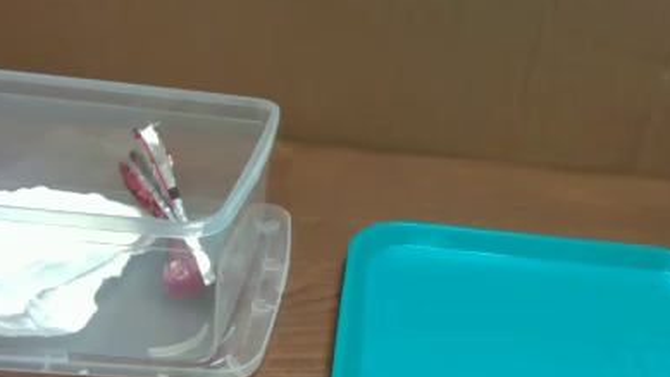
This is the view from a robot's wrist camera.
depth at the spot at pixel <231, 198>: 278 mm
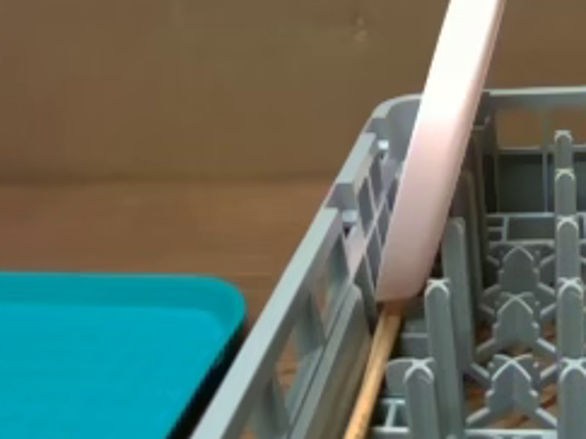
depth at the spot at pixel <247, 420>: 261 mm
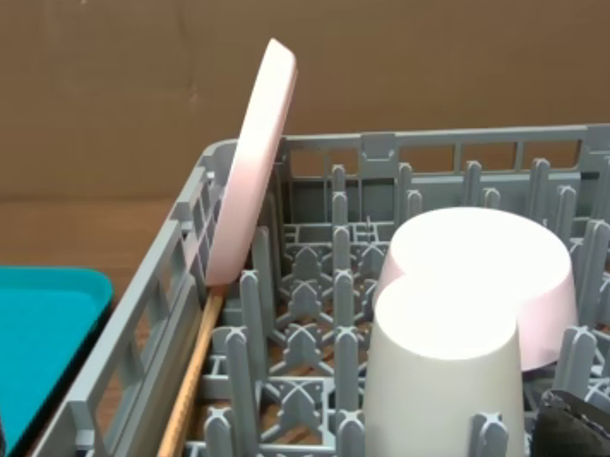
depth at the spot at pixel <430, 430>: 233 mm
